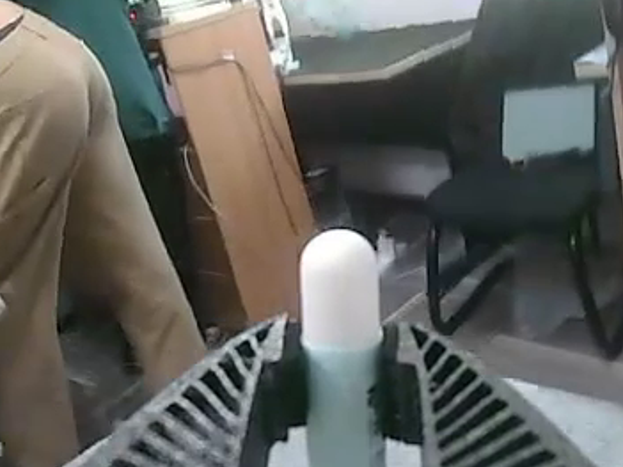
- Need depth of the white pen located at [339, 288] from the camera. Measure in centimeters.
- around 12.6 cm
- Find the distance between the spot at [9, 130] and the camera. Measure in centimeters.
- around 127.3 cm
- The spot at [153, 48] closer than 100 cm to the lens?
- no
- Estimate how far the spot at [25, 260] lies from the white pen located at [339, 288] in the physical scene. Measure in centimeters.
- around 134.2 cm
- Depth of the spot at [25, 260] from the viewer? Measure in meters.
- around 1.383 m
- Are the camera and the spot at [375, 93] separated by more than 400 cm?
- no
